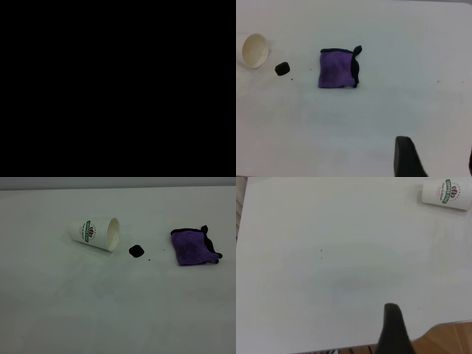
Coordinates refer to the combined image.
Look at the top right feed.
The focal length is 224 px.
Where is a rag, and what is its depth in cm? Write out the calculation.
Pixel: (338, 69)
Edges: (320, 65), (359, 68)
Apparent size = sqrt((359 - 320)**2 + (68 - 65)**2) = 39 px
Physical size ~ 10.4 cm
Depth = focal length * physical size / apparent size = 224 * 10.4 / 39 = 59.7 cm
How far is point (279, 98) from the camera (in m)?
0.554
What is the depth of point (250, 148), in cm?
48.9
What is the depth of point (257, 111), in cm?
53.6
